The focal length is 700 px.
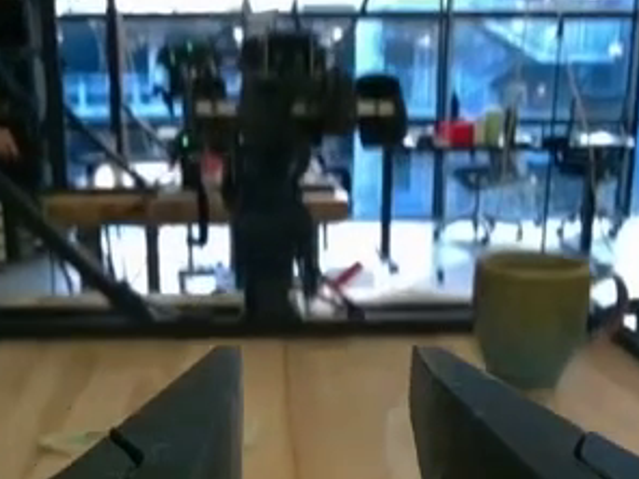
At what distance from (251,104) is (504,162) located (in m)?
3.928

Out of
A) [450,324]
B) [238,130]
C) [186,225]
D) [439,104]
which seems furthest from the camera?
[439,104]

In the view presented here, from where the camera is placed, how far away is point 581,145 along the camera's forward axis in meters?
4.347

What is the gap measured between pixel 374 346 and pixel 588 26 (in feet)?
14.402

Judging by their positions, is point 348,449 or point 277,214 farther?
point 277,214

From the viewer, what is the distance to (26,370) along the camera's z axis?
2.172 feet

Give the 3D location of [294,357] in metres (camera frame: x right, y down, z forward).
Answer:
(-0.026, 0.119, 0.709)

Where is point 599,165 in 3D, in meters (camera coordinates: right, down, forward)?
(1.681, -0.446, 4.385)

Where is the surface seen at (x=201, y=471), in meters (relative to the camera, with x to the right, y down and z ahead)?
(-0.012, 0.023, 0.069)

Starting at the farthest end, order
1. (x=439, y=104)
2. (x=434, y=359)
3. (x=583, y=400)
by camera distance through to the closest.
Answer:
(x=439, y=104) → (x=583, y=400) → (x=434, y=359)

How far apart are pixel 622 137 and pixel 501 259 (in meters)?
4.394

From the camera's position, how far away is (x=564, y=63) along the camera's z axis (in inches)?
180.08

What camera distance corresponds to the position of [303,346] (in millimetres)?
738

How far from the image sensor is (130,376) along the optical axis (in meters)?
0.648

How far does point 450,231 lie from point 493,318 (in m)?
3.835

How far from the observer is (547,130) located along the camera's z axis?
15.154 feet

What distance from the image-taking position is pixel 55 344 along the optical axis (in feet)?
2.404

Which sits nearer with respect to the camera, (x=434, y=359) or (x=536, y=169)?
(x=434, y=359)

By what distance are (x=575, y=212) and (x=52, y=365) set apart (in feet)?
13.704

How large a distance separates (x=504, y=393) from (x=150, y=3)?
15.009 ft

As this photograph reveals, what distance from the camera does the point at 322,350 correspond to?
73.2 cm

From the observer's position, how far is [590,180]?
4.378m

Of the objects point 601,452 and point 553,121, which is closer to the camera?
point 601,452
